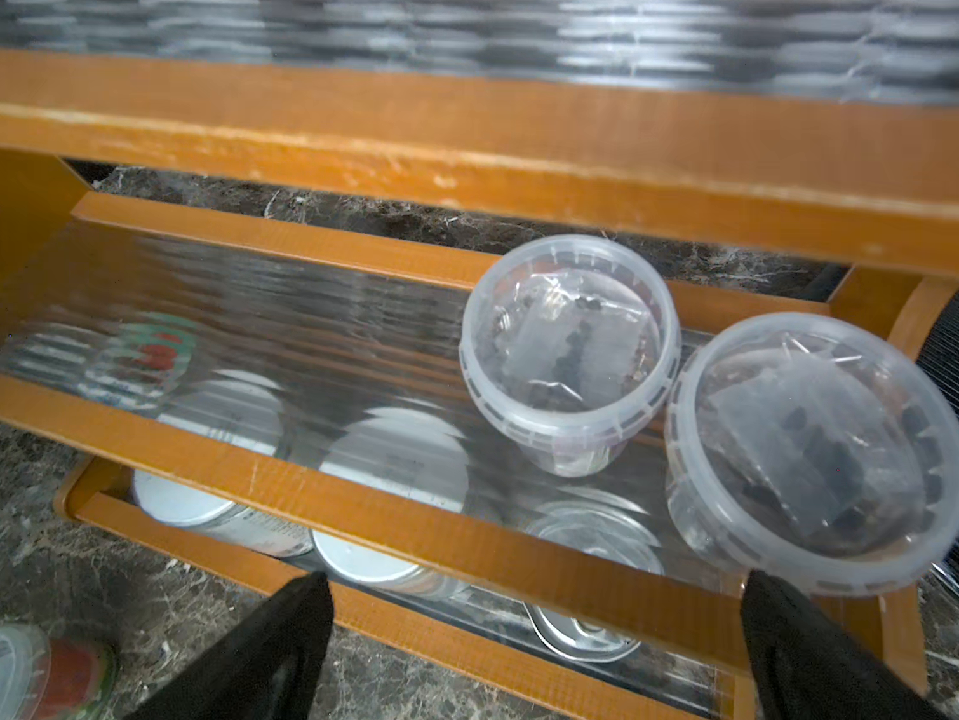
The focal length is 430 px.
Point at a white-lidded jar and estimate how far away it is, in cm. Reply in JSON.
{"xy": [571, 324], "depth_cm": 13.9}
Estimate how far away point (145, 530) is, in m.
0.316
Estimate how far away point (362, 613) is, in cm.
27.6
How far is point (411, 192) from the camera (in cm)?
6.5
